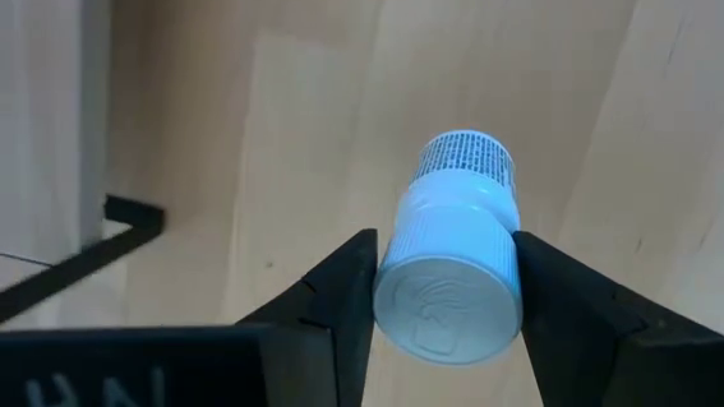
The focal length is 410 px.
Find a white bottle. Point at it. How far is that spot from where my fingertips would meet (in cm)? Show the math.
Where the fingertips would meet: at (450, 253), depth ≈ 11.0 cm
White bottle: at (447, 281), depth ≈ 8.8 cm
Ahead = object depth − fingertip depth = 8.8 − 11.0 = -2.2 cm
Right of the fingertips ≈ -0.3 cm
Down from the fingertips ≈ 0.2 cm
Distance = √(ahead² + right² + down²) = √((-2.2)² + (-0.3)² + 0.2²) = 2.2 cm
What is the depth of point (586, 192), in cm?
17.1
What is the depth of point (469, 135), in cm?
13.5
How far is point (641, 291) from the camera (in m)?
0.180
